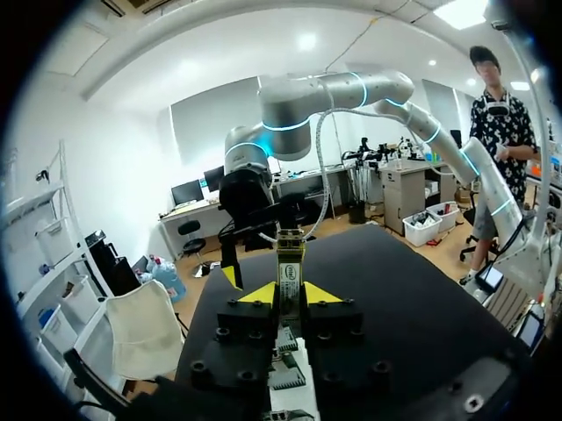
Query: For this image, determine the depth of the surface at column 237, row 70.
Result: The distance from the camera to the surface at column 237, row 70 is 2.26 metres.
Query: is the surface at column 339, row 151 closer than 6.3 metres to the camera
Result: Yes.
Query: If you measured straight from the surface at column 404, row 317 to the surface at column 347, row 74 with a ruler, what would you get?
Result: In the real scene, the surface at column 404, row 317 and the surface at column 347, row 74 are separated by 0.55 metres, point to point.
Query: Distance between the surface at column 237, row 70 and the surface at column 339, row 151 please
Result: The estimated distance from the surface at column 339, row 151 to the surface at column 237, row 70 is 2.23 metres.
Query: distance from the surface at column 149, row 175 to the surface at column 255, row 307?
Result: The segment joining the surface at column 149, row 175 and the surface at column 255, row 307 has a length of 3.11 metres.
Query: From the camera's viewpoint, is the surface at column 149, row 175 closer in than the surface at column 227, row 116?
Result: Yes.
